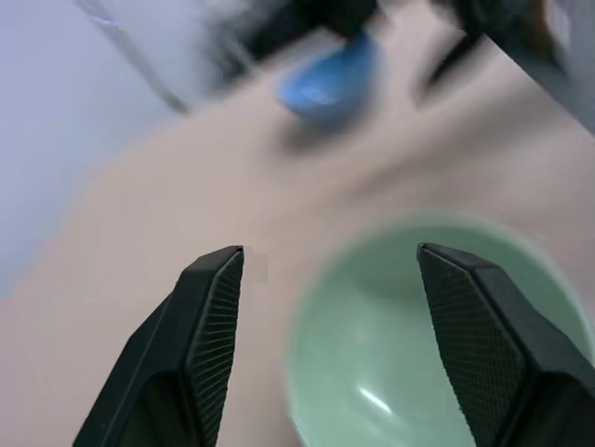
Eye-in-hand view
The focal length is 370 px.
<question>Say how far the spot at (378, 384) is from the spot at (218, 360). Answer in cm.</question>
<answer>16.5 cm</answer>
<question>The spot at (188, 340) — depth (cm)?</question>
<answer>6.1 cm</answer>
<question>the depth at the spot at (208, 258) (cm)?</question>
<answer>8.8 cm</answer>
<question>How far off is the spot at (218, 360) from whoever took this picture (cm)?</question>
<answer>7.2 cm</answer>
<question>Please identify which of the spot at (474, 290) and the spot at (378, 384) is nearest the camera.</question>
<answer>the spot at (474, 290)</answer>
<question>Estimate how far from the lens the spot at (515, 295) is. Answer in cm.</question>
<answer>6.9 cm</answer>
